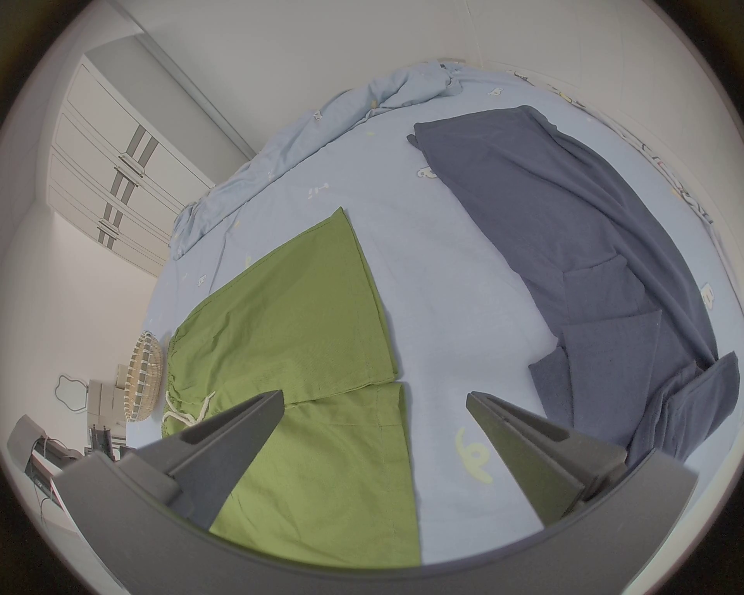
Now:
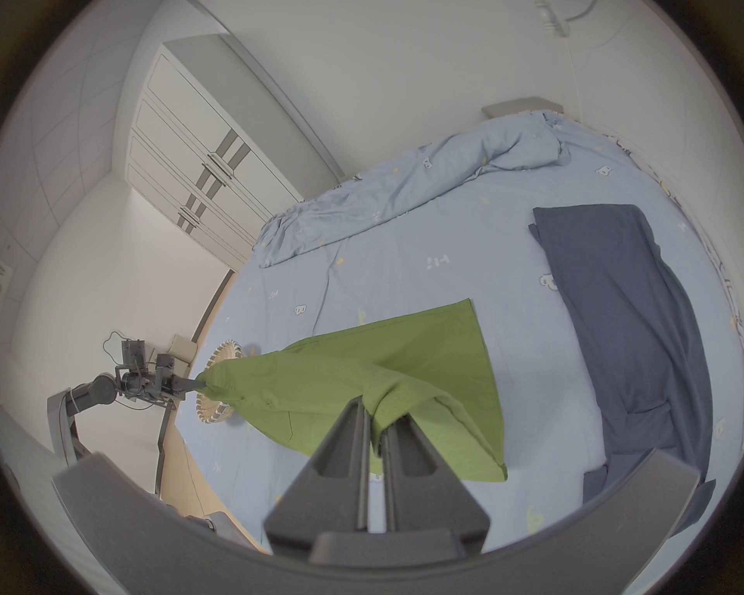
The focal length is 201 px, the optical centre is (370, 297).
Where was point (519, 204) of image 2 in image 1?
[403, 127]
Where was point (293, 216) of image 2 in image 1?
[202, 200]
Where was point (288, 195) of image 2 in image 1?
[202, 186]
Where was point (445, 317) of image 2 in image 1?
[319, 231]
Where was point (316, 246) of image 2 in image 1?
[220, 219]
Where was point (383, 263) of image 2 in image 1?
[271, 209]
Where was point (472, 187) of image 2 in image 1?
[361, 128]
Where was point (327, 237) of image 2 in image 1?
[228, 207]
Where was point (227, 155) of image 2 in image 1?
[137, 152]
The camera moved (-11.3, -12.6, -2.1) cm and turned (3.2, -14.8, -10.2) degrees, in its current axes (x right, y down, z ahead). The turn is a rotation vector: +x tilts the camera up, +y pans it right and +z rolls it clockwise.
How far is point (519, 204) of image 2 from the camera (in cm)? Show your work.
Same point in image 1: (403, 127)
Lens distortion: too large to triangulate
Depth ≈ 37.9 cm
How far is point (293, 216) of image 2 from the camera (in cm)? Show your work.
Same point in image 1: (202, 200)
Lens distortion: too large to triangulate
Depth ≈ 100.3 cm
